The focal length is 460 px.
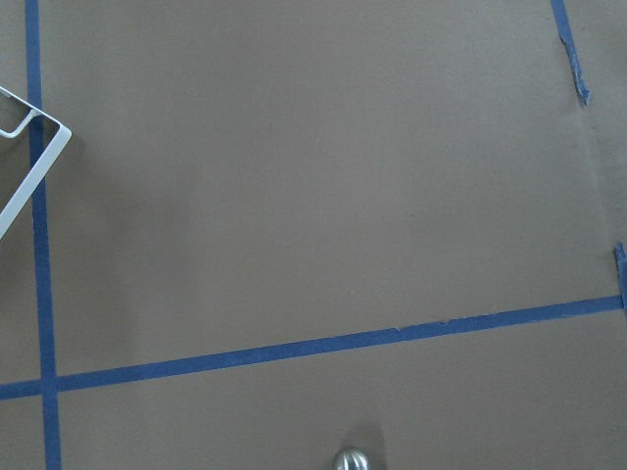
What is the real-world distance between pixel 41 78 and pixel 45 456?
261 millimetres

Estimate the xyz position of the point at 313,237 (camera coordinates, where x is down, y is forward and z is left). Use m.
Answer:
(0.000, 0.319, 0.001)

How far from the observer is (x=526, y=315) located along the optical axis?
31.6 cm

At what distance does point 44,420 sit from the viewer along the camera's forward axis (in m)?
0.29

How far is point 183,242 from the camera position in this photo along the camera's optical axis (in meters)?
0.32

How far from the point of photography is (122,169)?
322 millimetres

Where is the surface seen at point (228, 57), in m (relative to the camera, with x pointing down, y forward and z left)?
(-0.134, 0.338, 0.063)

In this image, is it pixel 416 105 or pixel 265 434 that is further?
pixel 416 105

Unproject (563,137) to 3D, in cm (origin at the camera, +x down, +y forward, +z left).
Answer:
(-7.4, 33.7, -18.5)

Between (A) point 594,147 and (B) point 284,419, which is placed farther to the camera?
(A) point 594,147

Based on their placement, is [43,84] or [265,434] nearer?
[265,434]

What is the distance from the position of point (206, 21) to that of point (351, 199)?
174mm

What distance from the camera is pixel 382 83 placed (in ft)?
1.11

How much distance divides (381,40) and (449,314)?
209mm

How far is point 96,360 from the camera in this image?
0.991 ft

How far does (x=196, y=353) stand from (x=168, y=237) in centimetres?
8.2

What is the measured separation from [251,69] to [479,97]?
0.561ft

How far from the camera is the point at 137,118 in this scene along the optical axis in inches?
12.92

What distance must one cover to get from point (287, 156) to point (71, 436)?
0.24 meters

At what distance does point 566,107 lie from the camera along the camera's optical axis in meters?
0.34

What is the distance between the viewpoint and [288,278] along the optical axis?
1.032ft
